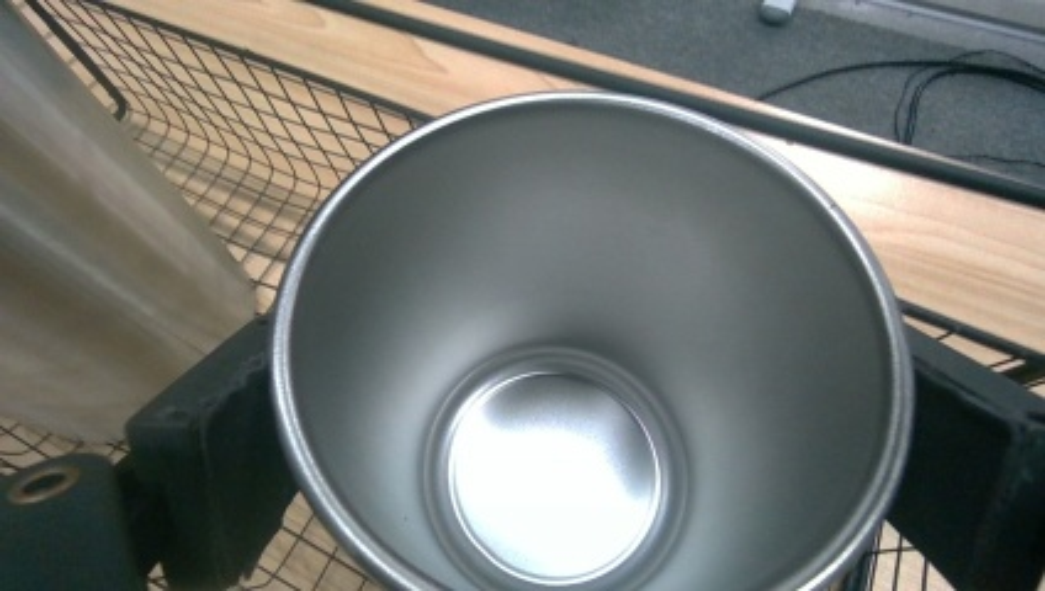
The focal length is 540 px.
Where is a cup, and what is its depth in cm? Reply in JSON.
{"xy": [580, 343], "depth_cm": 11.8}
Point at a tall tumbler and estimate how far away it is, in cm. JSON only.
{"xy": [97, 269], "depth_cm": 14.5}
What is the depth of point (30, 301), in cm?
13.4
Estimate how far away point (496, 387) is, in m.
0.123
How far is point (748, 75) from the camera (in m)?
1.205
